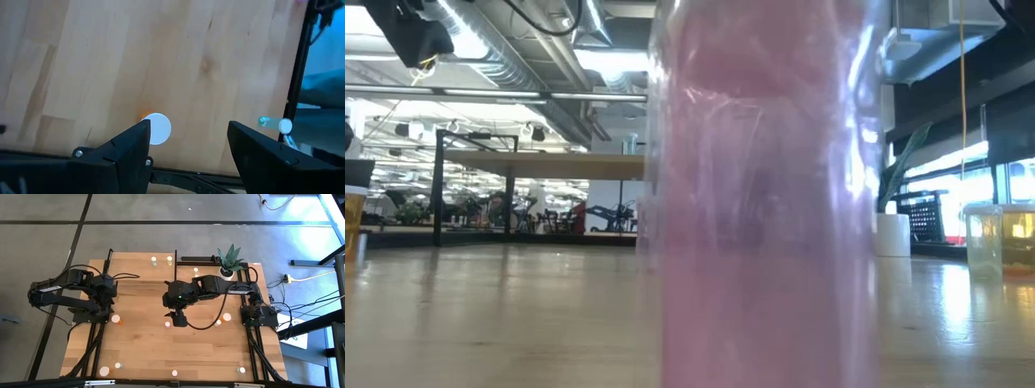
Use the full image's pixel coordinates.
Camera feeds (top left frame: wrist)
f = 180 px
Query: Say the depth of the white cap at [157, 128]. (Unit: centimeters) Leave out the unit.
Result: 25.1
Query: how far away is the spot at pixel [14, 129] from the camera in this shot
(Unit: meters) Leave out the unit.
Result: 0.256
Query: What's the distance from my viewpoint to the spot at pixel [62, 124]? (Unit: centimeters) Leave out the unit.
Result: 27.4
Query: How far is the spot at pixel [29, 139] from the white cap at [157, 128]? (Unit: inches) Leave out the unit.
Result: 7.7
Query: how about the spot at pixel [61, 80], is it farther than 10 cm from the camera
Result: Yes.
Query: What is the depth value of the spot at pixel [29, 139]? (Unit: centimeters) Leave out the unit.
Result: 26.2
